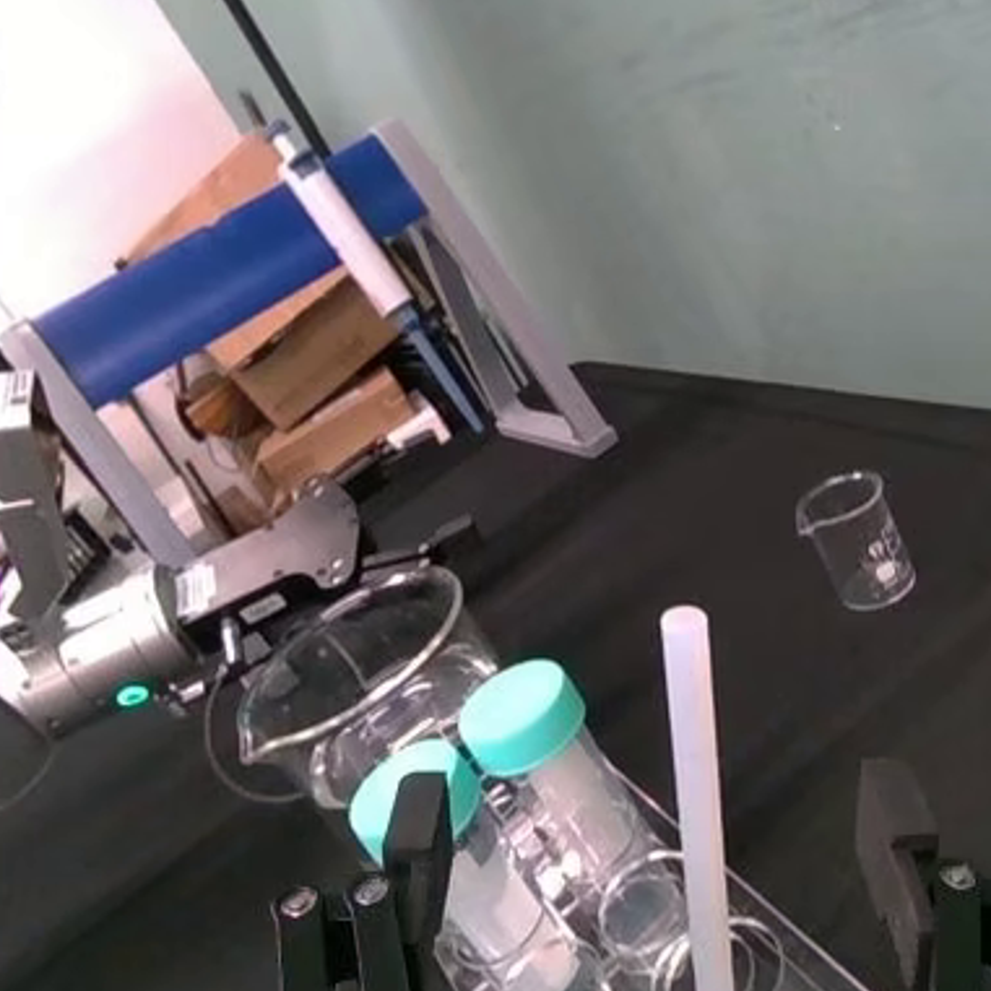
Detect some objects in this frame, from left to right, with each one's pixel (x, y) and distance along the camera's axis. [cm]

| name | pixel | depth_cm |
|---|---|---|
| blue paper roll | [128, 329] | 64.6 |
| cardboard box | [303, 347] | 198.8 |
| white plastic rod | [316, 191] | 67.1 |
| cardboard box | [362, 417] | 196.1 |
| small glass beaker | [391, 664] | 42.8 |
| small glass beaker | [846, 516] | 43.5 |

